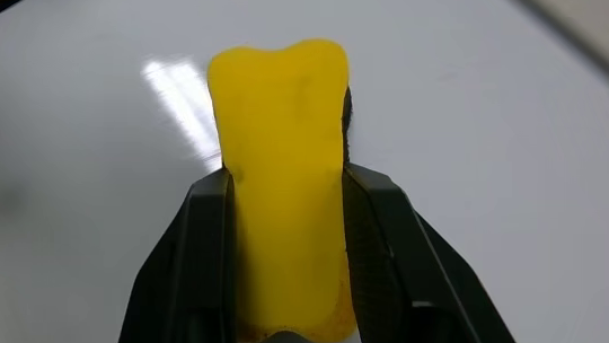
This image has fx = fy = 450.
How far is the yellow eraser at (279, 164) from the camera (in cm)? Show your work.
True size ≈ 6.4 cm
Edge pixels: (277, 51), (284, 329)
Size in the image = √((284 - 277)² + (329 - 51)²) = 278 px
Distance = focal length × true size / size in the image = 450 × 6.4 / 278 = 10.4 cm
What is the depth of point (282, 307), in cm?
9.2
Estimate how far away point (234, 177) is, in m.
0.098
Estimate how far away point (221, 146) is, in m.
0.103
